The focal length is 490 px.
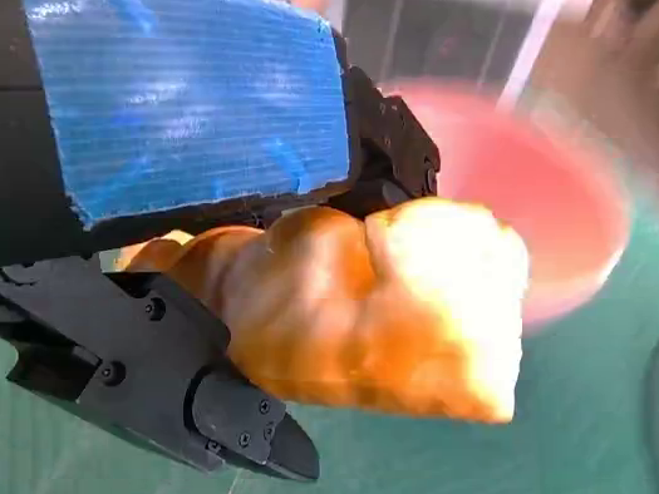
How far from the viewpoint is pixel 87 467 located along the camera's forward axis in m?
0.256

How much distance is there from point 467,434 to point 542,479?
0.049 m

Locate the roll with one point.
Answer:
(377, 315)

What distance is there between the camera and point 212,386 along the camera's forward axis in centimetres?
9.0

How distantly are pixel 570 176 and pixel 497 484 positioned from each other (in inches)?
8.35

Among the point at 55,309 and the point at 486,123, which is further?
the point at 486,123

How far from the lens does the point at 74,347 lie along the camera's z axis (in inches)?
2.93

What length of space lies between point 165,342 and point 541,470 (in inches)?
10.76

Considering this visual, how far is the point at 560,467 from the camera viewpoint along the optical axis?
28.2 cm

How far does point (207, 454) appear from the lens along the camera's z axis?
0.091m

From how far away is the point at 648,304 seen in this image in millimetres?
377

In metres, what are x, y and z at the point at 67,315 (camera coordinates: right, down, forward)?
(-0.038, 0.010, 0.072)

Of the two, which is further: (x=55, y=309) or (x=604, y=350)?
(x=604, y=350)

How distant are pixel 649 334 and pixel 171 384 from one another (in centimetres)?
38.4

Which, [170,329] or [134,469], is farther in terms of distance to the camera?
[134,469]

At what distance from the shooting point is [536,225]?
1.174ft

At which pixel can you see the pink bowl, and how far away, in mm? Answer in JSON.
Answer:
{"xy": [540, 208], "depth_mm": 360}

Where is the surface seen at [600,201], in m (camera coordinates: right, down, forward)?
(0.174, -0.029, 0.308)

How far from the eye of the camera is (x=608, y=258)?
27.4 centimetres
